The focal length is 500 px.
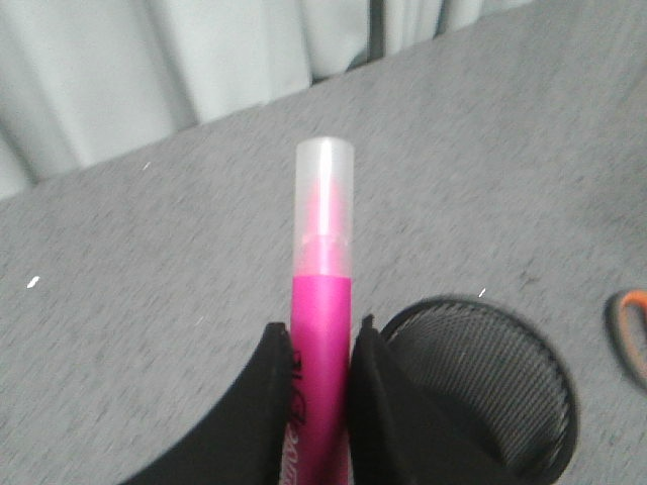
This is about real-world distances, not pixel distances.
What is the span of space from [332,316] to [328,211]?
24 millimetres

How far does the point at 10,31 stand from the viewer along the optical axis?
1.162ft

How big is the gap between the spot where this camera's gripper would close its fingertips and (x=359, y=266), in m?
0.260

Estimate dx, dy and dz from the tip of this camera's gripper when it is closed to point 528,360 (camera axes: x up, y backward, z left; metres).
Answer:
(-0.030, -0.114, -0.094)

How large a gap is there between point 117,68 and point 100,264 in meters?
0.162

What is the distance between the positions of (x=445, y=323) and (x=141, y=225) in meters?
0.264

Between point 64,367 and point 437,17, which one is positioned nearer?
point 64,367

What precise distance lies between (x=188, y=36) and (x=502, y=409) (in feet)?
1.214

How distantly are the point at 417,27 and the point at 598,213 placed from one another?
1.052ft

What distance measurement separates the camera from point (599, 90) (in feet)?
1.743

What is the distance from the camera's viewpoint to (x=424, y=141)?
475 millimetres

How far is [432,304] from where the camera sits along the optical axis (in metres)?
0.238

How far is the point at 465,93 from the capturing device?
1.732 feet

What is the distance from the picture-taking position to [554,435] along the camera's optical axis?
0.213 meters

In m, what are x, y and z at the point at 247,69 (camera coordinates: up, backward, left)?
(0.146, -0.475, 0.073)

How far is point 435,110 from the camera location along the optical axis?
50.8 cm

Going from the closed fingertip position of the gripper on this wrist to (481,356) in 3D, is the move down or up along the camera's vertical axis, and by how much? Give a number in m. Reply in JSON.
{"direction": "down", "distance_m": 0.032}

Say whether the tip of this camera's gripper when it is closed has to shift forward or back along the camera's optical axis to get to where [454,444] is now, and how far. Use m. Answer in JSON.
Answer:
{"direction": "back", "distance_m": 0.046}

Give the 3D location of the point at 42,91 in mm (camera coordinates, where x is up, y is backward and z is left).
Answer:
(101, -389, 217)

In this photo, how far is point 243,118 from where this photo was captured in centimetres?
49.3

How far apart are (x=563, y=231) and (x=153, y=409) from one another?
0.326 m

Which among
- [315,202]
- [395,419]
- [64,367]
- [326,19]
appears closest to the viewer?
[395,419]

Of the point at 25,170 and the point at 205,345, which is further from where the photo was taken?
the point at 25,170

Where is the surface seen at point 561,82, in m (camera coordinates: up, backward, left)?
(0.151, -0.541, -0.255)

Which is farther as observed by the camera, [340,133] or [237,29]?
[340,133]

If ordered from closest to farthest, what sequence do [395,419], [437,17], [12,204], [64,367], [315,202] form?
[395,419], [315,202], [64,367], [12,204], [437,17]

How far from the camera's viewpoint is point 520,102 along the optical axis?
0.517m
